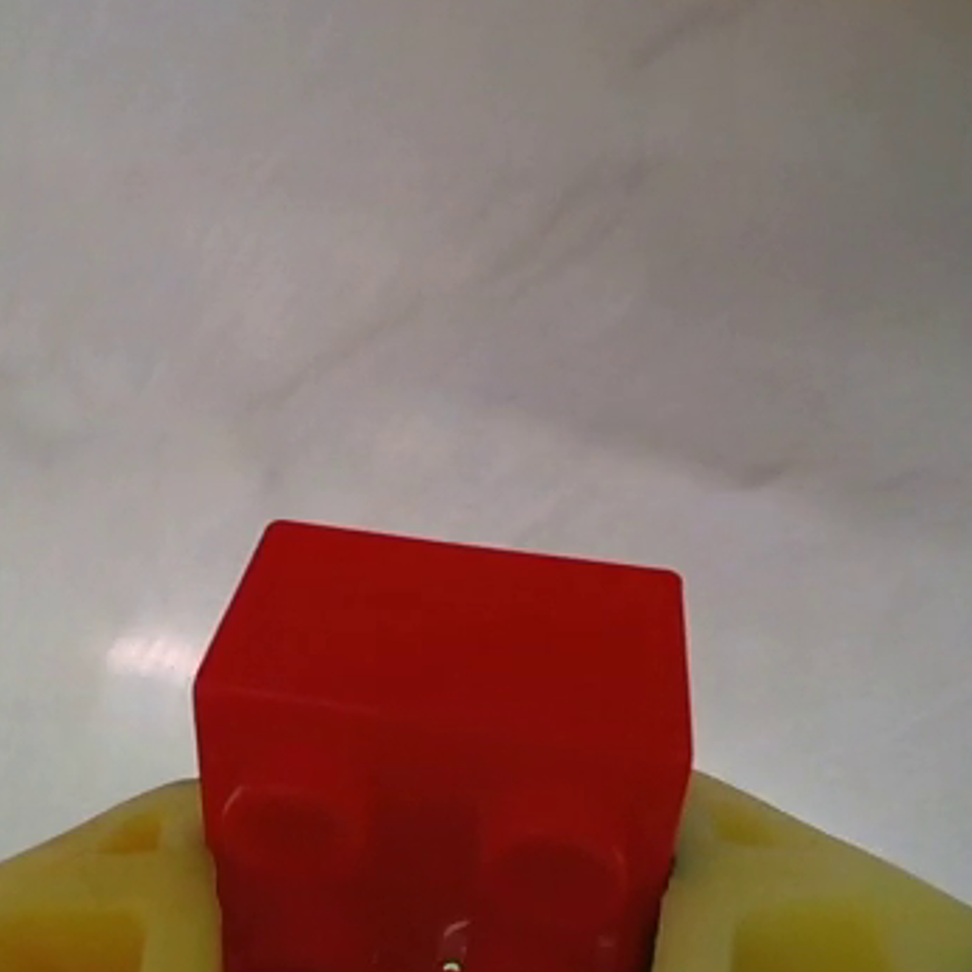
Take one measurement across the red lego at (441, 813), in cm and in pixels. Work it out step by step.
True size ≈ 3.0 cm
Edges: (206, 813), (678, 813)
Apparent size = 678 - 206 = 472 px
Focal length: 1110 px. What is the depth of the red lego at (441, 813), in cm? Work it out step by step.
Depth = focal length · true size / apparent size = 1110 · 3.0 / 472 = 7.1 cm
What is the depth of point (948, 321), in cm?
17.4
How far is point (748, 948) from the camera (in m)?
0.067
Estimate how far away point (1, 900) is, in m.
0.070
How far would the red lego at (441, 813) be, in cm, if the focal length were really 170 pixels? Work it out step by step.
Depth = focal length · true size / apparent size = 170 · 3.0 / 472 = 1.1 cm
